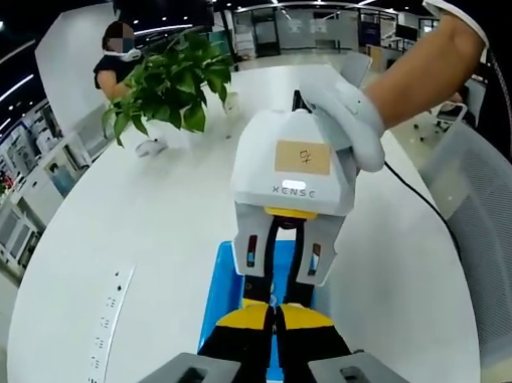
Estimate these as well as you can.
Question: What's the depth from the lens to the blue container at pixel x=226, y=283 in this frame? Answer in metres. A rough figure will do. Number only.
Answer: 0.27

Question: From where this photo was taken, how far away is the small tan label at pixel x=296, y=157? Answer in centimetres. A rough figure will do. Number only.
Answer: 9

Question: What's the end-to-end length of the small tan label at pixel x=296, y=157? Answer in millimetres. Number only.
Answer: 25

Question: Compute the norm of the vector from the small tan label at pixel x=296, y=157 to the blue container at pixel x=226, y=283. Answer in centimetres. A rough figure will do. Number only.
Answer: 23

